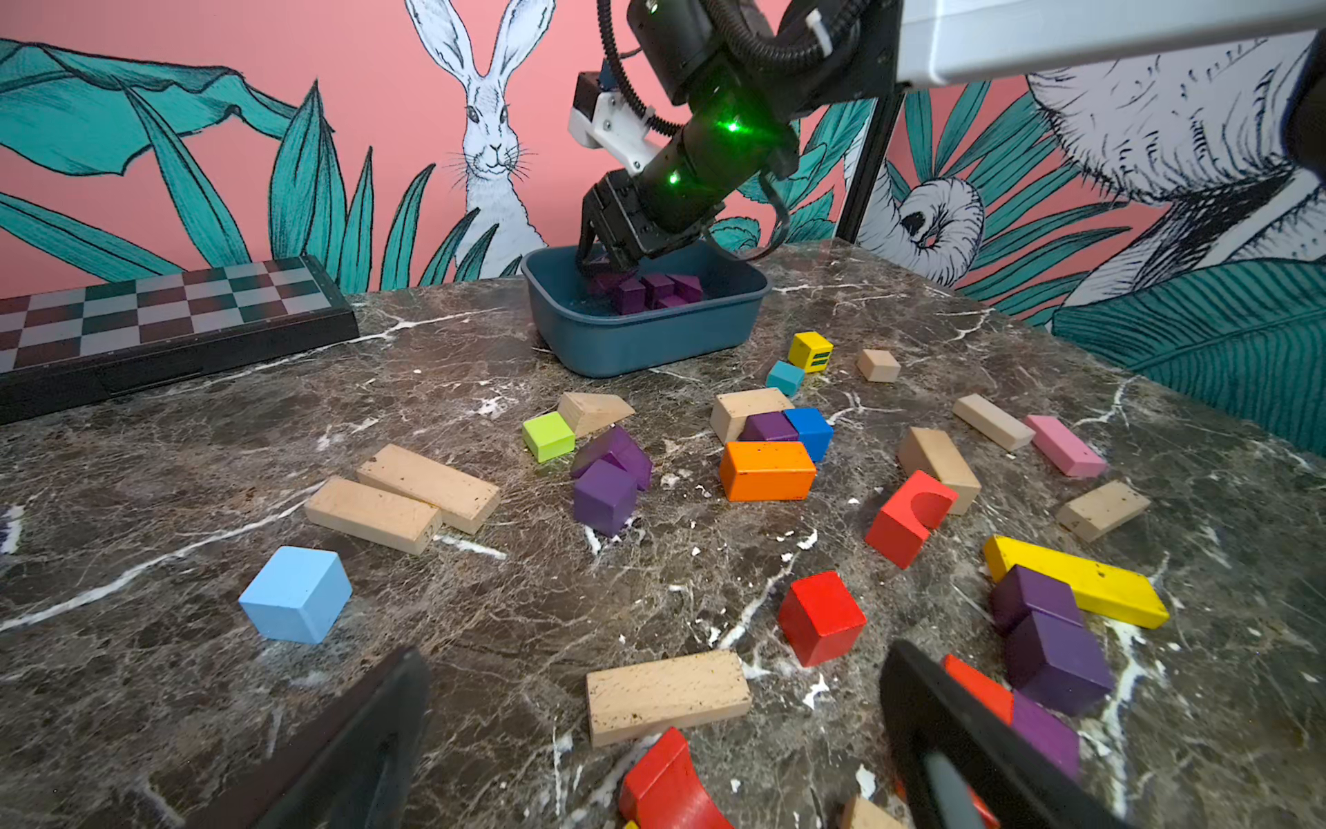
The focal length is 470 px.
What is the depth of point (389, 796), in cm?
8.3
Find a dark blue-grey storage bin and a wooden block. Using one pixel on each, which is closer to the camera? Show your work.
Dark blue-grey storage bin: pixel (601, 343), depth ≈ 40.5 cm
Wooden block: pixel (684, 692), depth ≈ 21.4 cm
Comparison: 21.4 < 40.5
Closer to the camera: wooden block
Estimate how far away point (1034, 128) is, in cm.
63.8
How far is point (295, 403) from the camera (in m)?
0.358
